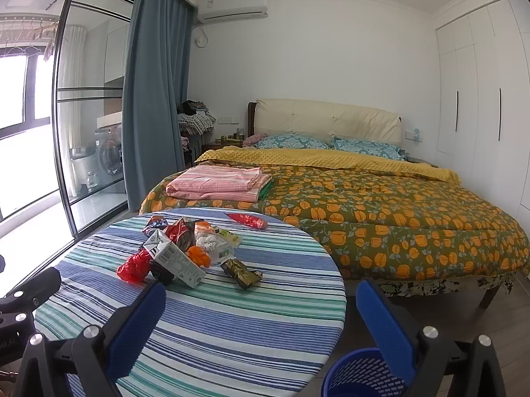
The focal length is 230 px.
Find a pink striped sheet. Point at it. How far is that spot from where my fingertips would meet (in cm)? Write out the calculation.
Where the fingertips would meet: pixel (261, 283), depth: about 12.9 cm
Pink striped sheet: pixel (202, 177), depth: about 82.9 cm
Forward = object depth - fingertip depth = 82.9 - 12.9 = 70.0 cm
Right of the fingertips: about -21.3 cm
Down from the fingertips: about -19.4 cm
Straight-line distance = sqrt(forward^2 + right^2 + down^2) = sqrt(70.0^2 + (-21.3)^2 + (-19.4)^2) = 75.7 cm
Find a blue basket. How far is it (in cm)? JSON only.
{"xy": [360, 390], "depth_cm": 50.7}
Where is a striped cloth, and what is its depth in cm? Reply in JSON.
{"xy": [227, 354], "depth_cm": 27.1}
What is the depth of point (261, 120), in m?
2.364
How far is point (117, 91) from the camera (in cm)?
158.3
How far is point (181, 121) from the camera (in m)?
2.198
